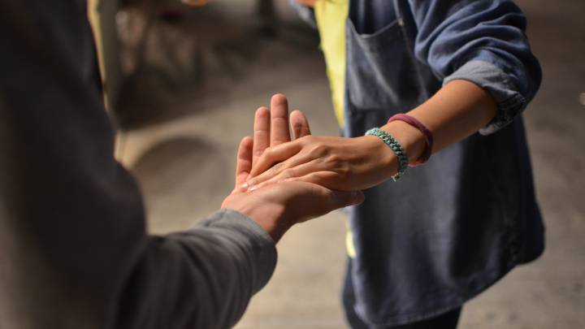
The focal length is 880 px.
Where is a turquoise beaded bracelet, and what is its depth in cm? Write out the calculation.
Position in the image: (394, 149)
Opposite edges: (379, 128), (405, 170)
Apparent size = sqrt((405 - 379)^2 + (170 - 128)^2) = 49 px
True size: about 6.1 cm
Distance from the camera = focal length * true size / apparent size = 880 * 6.1 / 49 = 109.6 cm
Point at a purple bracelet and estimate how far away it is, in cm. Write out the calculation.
Position in the image: (422, 130)
Opposite edges: (405, 114), (429, 157)
Apparent size = sqrt((429 - 405)^2 + (157 - 114)^2) = 49 px
True size: about 5.9 cm
Distance from the camera = focal length * true size / apparent size = 880 * 5.9 / 49 = 106.0 cm
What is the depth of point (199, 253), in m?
0.827
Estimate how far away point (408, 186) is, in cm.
133.7
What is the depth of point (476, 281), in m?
1.361
